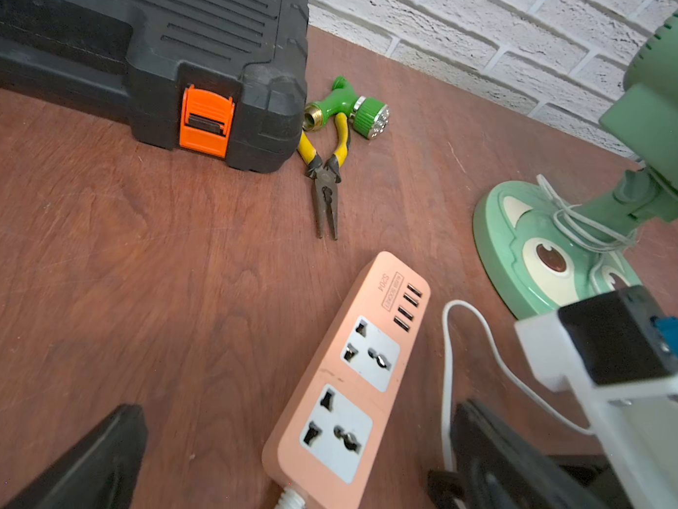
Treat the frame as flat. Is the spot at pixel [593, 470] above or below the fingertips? below
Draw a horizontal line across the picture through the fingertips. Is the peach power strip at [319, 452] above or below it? below
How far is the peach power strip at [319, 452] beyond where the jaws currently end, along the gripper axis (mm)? 37
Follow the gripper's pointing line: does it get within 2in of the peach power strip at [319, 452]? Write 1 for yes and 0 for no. 0
